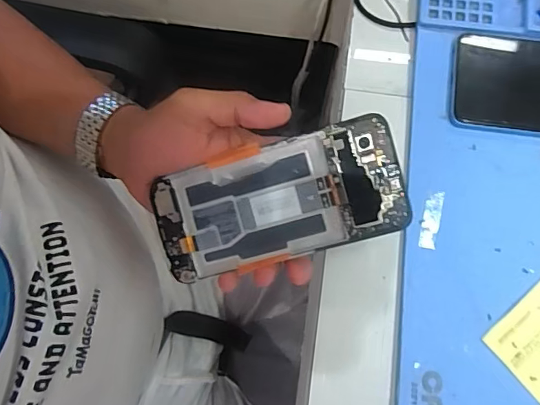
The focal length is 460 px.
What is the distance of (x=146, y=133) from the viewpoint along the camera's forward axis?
301 mm

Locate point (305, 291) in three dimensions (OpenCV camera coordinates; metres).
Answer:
(0.043, 0.107, 0.557)

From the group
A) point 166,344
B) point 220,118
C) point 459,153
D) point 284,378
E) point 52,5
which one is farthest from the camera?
point 284,378

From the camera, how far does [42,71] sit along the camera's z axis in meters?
0.366

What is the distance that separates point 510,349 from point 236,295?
12.05 inches

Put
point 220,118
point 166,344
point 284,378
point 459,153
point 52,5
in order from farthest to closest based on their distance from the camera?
1. point 284,378
2. point 52,5
3. point 166,344
4. point 459,153
5. point 220,118

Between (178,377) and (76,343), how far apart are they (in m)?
0.149

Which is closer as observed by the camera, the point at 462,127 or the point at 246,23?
the point at 462,127

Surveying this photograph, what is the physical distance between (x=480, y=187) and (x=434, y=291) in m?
0.085

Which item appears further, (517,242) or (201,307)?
(201,307)

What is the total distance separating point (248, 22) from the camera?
0.492 meters

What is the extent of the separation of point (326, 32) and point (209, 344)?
0.357 meters

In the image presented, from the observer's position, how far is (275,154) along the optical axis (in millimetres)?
309

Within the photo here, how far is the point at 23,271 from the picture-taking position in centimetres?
31.3

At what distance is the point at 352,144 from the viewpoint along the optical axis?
0.294 metres

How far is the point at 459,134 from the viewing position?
1.144 ft

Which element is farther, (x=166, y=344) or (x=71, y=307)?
(x=166, y=344)

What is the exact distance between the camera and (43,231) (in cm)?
34.1

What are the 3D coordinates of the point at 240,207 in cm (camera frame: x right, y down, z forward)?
(-2.0, 0.4, 31.8)

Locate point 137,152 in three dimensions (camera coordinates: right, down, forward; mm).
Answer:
(-89, -34, 313)

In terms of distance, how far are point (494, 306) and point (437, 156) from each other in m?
0.114

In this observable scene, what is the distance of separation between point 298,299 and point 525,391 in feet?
0.954

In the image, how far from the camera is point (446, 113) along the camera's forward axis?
0.350m
